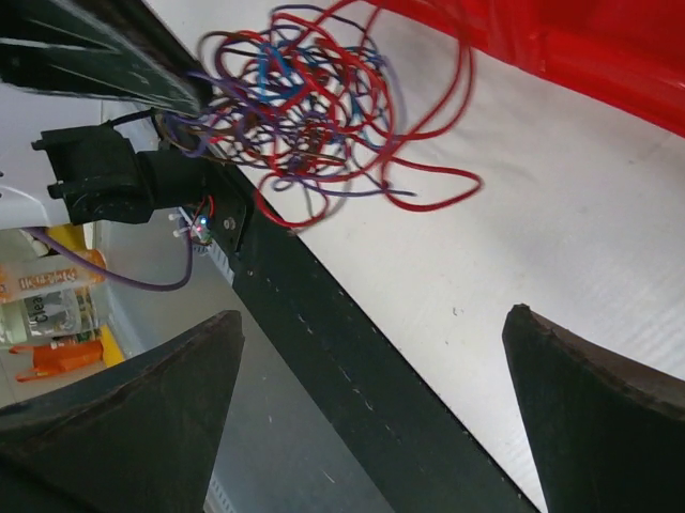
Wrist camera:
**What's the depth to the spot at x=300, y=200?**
41.5 centimetres

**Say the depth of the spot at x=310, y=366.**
45.3 centimetres

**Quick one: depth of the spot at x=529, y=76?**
24.3 centimetres

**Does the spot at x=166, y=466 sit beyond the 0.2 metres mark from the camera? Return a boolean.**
false

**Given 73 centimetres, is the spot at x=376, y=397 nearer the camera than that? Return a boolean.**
true

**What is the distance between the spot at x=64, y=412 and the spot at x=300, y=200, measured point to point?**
35.0 centimetres

